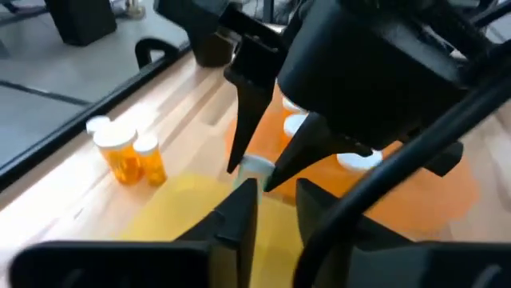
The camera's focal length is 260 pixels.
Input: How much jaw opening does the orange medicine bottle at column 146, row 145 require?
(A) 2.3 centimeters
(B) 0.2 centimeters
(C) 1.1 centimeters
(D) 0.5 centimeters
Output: (A)
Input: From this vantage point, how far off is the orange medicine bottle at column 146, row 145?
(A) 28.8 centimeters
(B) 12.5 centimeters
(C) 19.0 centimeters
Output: (A)
